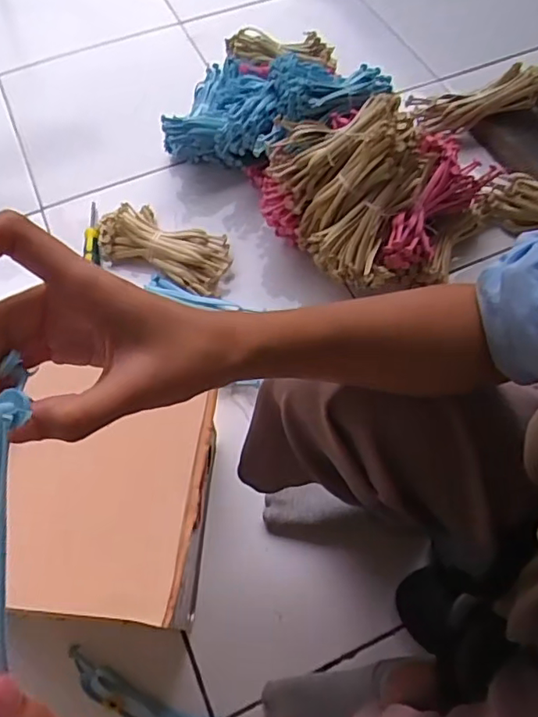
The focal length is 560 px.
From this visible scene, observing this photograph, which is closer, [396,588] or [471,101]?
[396,588]

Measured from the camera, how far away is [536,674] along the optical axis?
423mm

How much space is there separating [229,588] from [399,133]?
0.60 meters

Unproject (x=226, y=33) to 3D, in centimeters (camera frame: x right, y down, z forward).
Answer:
(-8.7, -67.2, 114.1)

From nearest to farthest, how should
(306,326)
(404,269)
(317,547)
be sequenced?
1. (306,326)
2. (317,547)
3. (404,269)

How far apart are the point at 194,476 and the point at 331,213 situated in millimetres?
428

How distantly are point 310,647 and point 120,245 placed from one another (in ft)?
1.98

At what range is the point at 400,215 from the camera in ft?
2.49

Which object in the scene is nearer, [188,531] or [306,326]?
[306,326]

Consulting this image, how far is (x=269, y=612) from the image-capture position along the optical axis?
0.67 meters

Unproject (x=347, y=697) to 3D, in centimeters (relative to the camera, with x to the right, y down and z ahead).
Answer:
(8.3, 35.7, 61.3)

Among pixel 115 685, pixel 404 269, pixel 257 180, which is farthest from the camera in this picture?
pixel 257 180

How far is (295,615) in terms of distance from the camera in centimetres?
66.5

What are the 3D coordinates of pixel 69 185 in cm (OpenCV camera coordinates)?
(-54.5, -47.4, 151.3)

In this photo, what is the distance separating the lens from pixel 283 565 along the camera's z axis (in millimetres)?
688

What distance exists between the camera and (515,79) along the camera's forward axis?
896 millimetres

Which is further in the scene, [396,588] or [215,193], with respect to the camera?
[215,193]

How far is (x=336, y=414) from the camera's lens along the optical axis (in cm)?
38.2

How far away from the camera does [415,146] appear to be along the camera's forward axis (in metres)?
0.75

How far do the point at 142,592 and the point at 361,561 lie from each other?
32.3 centimetres

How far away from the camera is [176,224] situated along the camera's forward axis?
3.410ft

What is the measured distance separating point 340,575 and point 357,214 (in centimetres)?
46.0

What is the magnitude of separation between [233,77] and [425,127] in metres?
0.34
